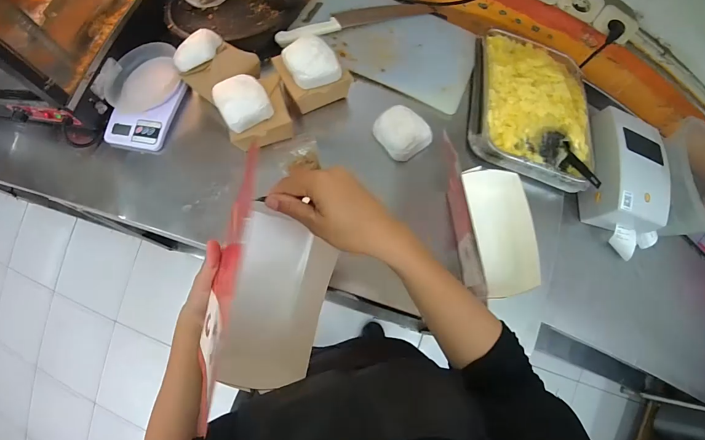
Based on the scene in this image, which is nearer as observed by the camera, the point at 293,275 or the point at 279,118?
the point at 293,275

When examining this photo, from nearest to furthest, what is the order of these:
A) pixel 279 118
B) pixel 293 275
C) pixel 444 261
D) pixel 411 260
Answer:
pixel 411 260
pixel 293 275
pixel 279 118
pixel 444 261

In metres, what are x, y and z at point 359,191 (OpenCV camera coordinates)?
(0.006, -0.025, 0.332)

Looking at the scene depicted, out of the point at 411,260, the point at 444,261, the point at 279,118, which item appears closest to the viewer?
the point at 411,260

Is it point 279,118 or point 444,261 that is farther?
point 444,261

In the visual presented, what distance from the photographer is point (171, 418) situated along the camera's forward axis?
0.356 metres

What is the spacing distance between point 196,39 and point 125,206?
0.330 meters

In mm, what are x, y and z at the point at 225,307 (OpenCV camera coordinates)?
(-136, 94, 383)

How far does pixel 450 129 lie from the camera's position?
2.152 feet

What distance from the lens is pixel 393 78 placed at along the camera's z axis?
0.665 meters

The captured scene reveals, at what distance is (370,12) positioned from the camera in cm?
71.0

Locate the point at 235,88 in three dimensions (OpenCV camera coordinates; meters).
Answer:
(-0.166, -0.203, 0.529)

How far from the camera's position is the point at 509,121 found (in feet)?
1.992

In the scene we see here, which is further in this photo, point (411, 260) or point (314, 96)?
point (314, 96)

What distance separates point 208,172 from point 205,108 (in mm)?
141

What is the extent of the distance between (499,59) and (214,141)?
1.827ft

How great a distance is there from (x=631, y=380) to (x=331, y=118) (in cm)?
147.6

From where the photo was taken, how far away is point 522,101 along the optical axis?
59.2cm

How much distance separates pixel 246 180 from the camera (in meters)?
0.626

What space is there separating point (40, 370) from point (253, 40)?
70.92 inches

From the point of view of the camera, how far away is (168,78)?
24.17 inches

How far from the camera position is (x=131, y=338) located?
4.342 feet

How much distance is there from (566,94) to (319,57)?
0.449 meters
